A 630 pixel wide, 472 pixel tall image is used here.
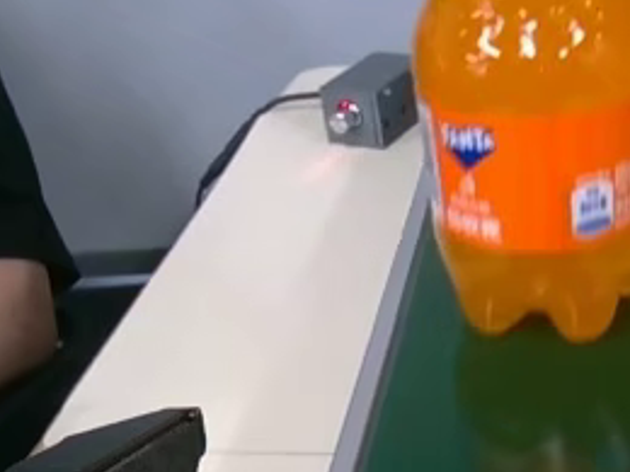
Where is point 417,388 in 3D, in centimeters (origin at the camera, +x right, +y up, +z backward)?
(2.7, -3.9, -24.7)

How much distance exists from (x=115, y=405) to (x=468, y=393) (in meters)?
0.21

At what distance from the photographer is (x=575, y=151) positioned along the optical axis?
0.23 m

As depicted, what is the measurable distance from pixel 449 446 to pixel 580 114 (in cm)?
8.4

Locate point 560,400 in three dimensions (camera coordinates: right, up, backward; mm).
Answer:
(61, -40, -231)

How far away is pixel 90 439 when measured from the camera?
0.09m

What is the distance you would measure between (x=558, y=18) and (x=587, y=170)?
0.04 meters

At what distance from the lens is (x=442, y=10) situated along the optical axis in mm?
234

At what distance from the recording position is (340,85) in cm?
57.9

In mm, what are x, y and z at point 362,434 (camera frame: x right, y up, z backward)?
(12, -49, -236)

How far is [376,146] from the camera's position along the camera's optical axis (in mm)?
573

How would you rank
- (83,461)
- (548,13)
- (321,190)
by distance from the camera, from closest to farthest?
(83,461) < (548,13) < (321,190)

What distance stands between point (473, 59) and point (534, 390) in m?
0.08

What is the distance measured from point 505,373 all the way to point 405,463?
0.04 metres

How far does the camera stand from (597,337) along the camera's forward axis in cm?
25.1

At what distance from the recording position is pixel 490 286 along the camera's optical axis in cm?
25.4

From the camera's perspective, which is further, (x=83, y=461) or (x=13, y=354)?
(x=13, y=354)

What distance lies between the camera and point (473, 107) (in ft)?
0.76

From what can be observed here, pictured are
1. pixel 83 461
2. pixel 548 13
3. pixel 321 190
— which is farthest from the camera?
pixel 321 190

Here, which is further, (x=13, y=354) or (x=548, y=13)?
(x=13, y=354)

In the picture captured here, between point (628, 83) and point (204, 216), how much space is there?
36.5 centimetres

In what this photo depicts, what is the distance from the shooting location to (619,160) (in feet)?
0.75
